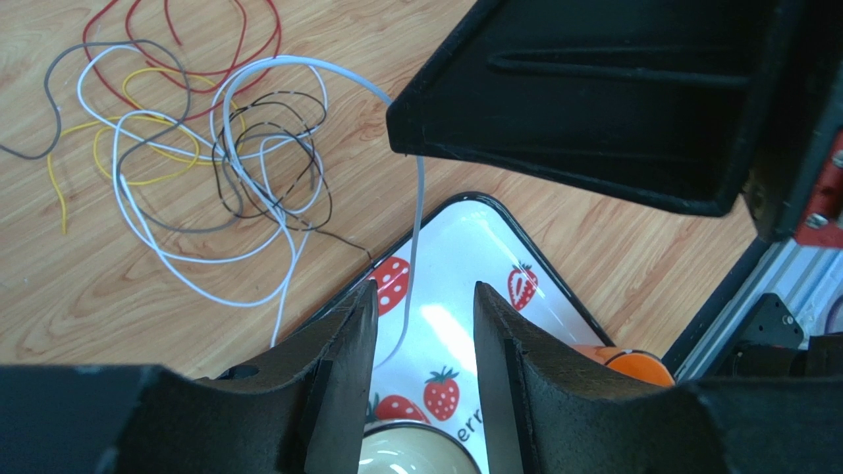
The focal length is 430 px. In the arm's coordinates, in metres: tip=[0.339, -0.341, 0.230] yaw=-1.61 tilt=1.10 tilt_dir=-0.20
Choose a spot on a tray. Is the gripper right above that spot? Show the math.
Tray: at (495, 247)
Where the gripper would land: (350, 312)
Gap right in the image ≈ 0.130 m
Gap up in the image ≈ 0.062 m
Image right, in the arm's axes = (cos(yaw), sin(yaw)) = (cos(-1.61), sin(-1.61)) = (-0.039, -0.999)
Image up, in the arm's axes = (-sin(yaw), cos(yaw)) = (0.999, -0.039)
Move = gap right × image right + gap up × image up = 0.130 × (-0.039, -0.999) + 0.062 × (0.999, -0.039) = (0.057, -0.132) m
New position = tip + move = (0.339, -0.341) + (0.057, -0.132) = (0.396, -0.473) m
Distance to move = √(0.057² + (-0.132)²) = 0.144 m
Lined up (within 0.02 m)? 0.144 ≥ 0.02, so no
